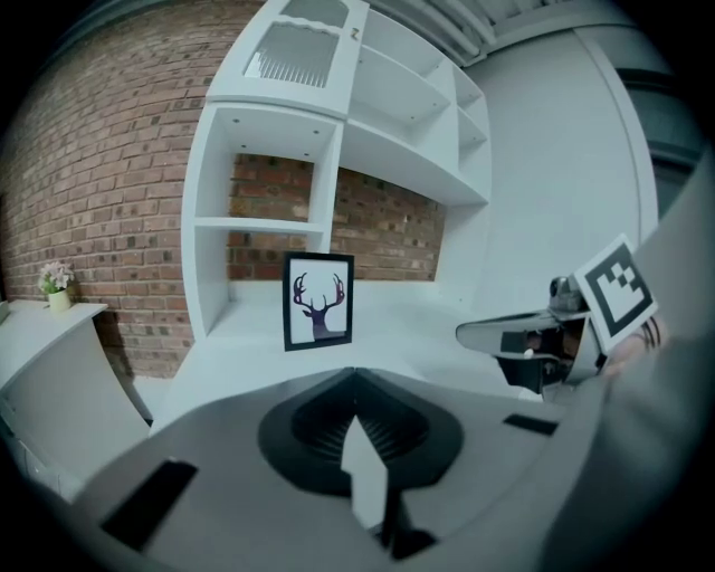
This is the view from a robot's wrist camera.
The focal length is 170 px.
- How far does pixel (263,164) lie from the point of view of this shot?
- ~47.3 centimetres
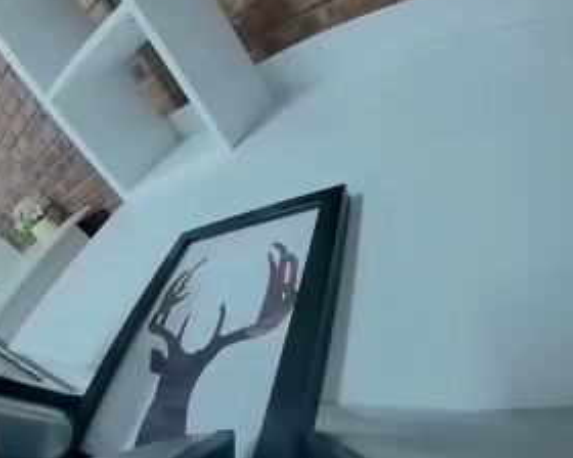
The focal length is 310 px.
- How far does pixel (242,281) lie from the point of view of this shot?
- ~16.3 centimetres
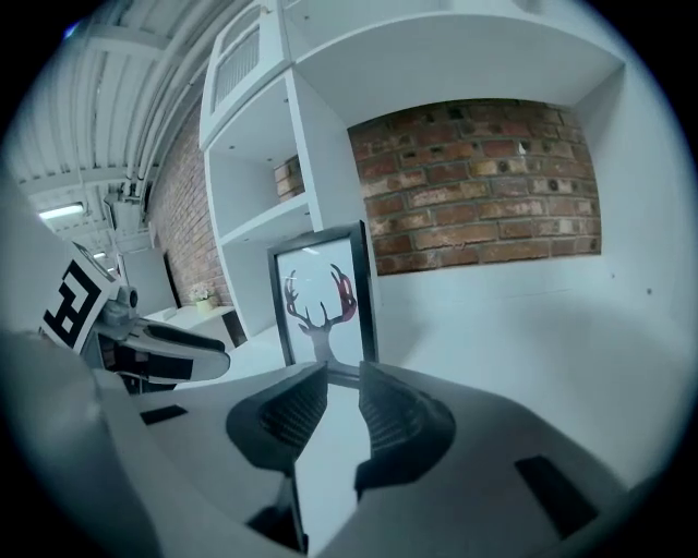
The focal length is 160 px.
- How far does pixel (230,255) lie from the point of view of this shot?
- ~33.0 centimetres
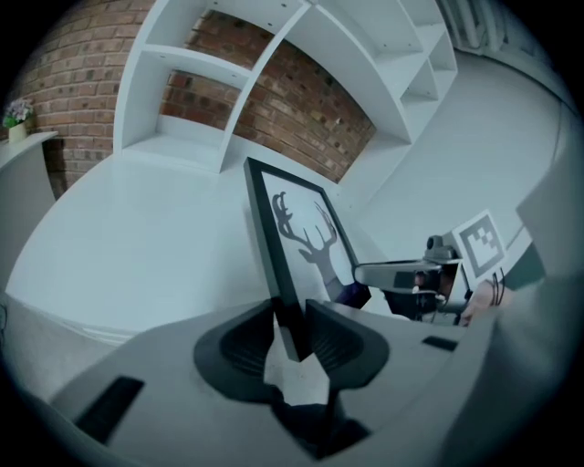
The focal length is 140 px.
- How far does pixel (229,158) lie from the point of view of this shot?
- ~44.4 centimetres
